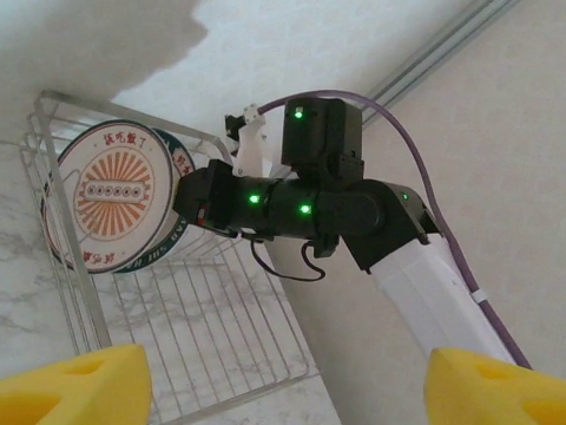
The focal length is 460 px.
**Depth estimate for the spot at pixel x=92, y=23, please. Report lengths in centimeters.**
Estimated at 49.4 cm.

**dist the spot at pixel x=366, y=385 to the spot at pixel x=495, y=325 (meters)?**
It comes to 0.494 m.

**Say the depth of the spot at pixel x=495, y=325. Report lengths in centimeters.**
Depth: 33.9 cm.

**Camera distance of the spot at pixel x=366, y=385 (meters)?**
Depth: 0.784 m.

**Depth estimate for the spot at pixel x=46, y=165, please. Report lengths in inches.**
23.2 in or so.

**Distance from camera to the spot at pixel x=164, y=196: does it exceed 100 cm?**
No

